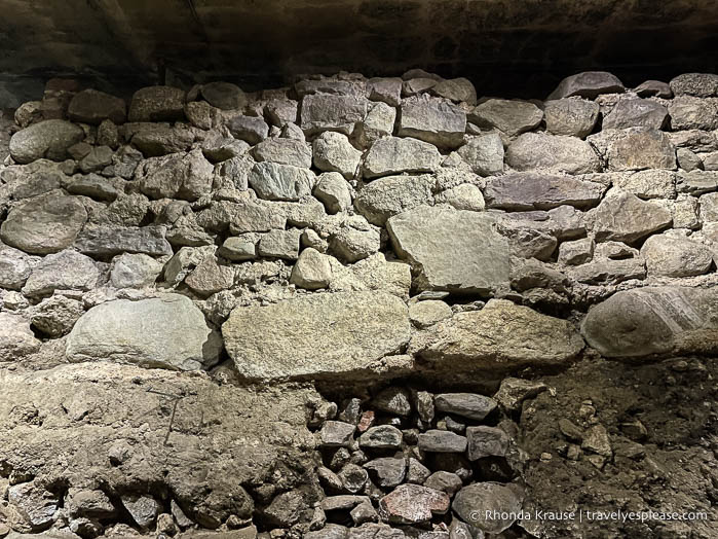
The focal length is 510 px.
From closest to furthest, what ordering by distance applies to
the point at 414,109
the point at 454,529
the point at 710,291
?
the point at 454,529 < the point at 710,291 < the point at 414,109

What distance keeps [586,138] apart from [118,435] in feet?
5.04

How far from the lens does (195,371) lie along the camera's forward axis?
123 centimetres

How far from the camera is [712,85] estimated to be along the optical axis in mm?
1653

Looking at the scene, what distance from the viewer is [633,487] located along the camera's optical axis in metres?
1.03

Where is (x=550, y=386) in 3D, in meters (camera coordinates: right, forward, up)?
(0.44, 1.18, -0.27)

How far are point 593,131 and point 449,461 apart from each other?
3.72 feet

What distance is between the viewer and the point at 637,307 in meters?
1.21

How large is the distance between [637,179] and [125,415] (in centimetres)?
149

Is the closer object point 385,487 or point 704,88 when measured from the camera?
point 385,487

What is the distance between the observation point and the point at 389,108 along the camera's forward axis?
63.6 inches

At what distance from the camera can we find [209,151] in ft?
5.16

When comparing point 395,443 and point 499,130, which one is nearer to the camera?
point 395,443

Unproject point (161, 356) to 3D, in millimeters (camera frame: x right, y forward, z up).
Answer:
(-478, 1235, -210)

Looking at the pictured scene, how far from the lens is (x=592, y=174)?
4.91 ft

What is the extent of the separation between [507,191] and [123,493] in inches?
47.5

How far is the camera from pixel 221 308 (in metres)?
1.30

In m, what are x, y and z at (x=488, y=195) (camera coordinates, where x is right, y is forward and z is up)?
(0.37, 1.46, 0.21)

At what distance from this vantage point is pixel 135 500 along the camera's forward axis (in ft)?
3.40

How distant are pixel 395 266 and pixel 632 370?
24.2 inches

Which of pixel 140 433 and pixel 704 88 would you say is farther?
pixel 704 88

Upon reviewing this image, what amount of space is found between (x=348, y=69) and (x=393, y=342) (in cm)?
109

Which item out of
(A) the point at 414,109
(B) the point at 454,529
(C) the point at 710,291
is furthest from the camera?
(A) the point at 414,109
